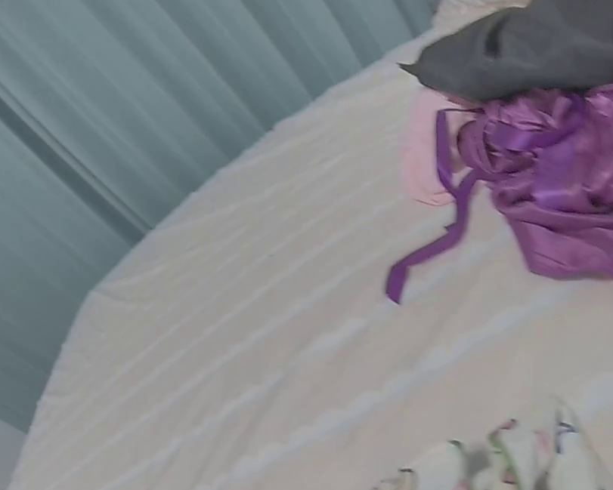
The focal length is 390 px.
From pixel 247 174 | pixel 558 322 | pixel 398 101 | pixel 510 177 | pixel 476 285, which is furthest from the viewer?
pixel 247 174

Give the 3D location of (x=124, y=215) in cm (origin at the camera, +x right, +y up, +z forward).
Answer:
(-72.2, 14.3, 157.2)

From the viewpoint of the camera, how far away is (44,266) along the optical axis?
1608 millimetres

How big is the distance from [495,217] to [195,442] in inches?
13.54

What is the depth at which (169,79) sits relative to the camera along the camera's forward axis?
1391 millimetres

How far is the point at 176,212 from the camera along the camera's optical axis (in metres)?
1.262

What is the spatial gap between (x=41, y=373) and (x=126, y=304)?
1437 mm

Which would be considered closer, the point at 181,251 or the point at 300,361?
the point at 300,361

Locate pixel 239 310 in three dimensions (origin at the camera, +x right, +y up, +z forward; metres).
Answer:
(-0.082, -0.077, 0.477)

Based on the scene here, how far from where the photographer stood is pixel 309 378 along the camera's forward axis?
0.303m

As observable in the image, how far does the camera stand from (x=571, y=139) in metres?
0.267

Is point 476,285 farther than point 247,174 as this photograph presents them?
No

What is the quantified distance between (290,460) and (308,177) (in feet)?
1.666

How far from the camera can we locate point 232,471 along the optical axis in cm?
27.9

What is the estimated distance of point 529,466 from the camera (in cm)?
13.3

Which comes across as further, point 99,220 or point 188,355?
point 99,220

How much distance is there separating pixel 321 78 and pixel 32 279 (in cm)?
144.5

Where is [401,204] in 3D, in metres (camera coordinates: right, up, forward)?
(0.099, 0.045, 0.419)

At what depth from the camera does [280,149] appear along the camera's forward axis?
3.173ft

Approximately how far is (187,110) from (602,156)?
4.669 feet

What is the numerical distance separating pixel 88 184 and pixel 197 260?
1038 mm

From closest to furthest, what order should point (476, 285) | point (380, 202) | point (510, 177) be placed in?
point (476, 285) → point (510, 177) → point (380, 202)

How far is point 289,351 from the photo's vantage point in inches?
13.77
